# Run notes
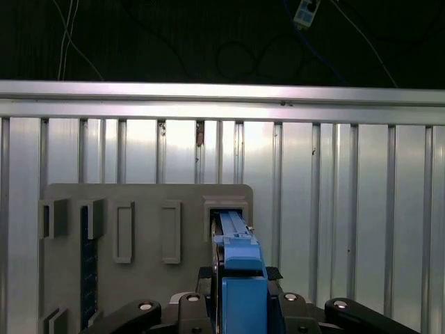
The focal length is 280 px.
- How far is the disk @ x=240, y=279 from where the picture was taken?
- About 12.3 cm
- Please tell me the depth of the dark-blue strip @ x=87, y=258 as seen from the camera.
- About 25.5 cm
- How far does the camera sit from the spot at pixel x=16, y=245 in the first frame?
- About 28.1 cm
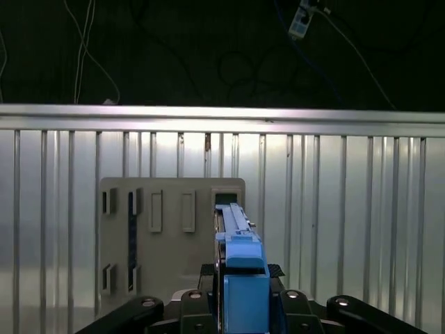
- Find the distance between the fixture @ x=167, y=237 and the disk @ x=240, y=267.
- About 28.3 cm
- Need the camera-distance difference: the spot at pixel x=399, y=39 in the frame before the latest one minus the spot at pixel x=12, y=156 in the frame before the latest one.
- About 80.6 cm
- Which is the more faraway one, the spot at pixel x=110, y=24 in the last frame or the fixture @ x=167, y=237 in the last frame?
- The spot at pixel x=110, y=24 in the last frame
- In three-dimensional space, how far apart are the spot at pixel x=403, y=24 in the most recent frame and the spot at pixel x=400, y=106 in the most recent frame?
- About 36.3 cm
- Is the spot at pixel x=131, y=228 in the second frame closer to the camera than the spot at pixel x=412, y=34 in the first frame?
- Yes
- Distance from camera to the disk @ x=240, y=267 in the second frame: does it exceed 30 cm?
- No
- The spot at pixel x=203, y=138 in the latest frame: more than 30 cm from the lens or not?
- Yes
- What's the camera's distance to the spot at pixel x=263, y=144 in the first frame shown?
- About 28.4 cm
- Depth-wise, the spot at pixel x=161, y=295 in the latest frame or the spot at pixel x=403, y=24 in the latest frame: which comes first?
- The spot at pixel x=161, y=295 in the latest frame
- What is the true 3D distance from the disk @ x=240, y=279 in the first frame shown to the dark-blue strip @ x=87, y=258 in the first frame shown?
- About 19.0 cm
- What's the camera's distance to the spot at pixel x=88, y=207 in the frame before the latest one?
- About 25.0 cm
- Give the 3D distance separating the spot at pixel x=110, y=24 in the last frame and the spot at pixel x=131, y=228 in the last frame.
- About 115.5 cm
